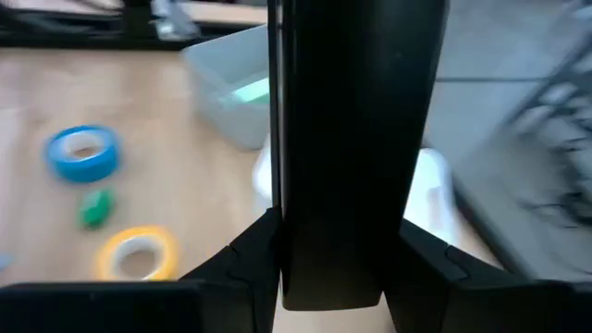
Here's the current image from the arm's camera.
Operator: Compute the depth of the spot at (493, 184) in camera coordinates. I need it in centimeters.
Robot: 186.6 centimeters or so.
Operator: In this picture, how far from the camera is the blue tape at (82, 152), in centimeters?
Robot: That's 31.9 centimeters.
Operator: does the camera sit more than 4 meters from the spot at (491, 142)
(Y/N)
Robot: N.
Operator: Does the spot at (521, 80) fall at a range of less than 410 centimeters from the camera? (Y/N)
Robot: Y.
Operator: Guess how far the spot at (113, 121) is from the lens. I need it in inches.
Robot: I'd say 14.6 inches.
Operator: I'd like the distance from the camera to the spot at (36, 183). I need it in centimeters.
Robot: The depth is 29.6 centimeters.
